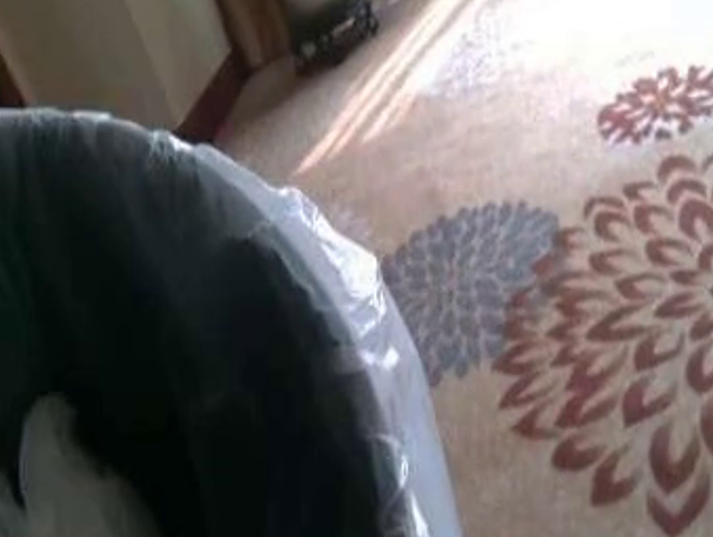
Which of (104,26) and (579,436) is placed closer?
(579,436)

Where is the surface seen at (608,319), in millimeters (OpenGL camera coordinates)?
(324, -49, -870)

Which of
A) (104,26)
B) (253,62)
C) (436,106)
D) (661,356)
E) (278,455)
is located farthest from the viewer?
(253,62)

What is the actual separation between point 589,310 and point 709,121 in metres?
0.38

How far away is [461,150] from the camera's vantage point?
1.42 m

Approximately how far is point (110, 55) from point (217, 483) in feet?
6.96

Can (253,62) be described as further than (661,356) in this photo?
Yes

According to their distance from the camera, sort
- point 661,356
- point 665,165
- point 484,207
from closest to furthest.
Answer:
point 661,356 < point 665,165 < point 484,207

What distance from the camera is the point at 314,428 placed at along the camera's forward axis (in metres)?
0.19

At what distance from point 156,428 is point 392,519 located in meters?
0.09

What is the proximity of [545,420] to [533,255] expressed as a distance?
289 mm

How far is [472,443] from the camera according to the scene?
2.697 ft

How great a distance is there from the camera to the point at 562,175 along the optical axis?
3.836ft

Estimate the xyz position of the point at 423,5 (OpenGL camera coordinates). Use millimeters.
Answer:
(223, 644, -2341)

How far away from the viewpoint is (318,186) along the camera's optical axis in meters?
1.63

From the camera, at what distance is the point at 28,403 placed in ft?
0.71

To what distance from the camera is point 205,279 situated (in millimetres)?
200

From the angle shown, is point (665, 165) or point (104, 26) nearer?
point (665, 165)

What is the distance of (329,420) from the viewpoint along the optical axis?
184 millimetres

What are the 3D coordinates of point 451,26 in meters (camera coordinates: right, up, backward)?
(0.273, 0.517, -2.036)

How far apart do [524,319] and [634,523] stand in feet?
1.08

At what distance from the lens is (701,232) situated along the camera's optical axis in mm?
908

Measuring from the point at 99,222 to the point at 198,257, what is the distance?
32 mm
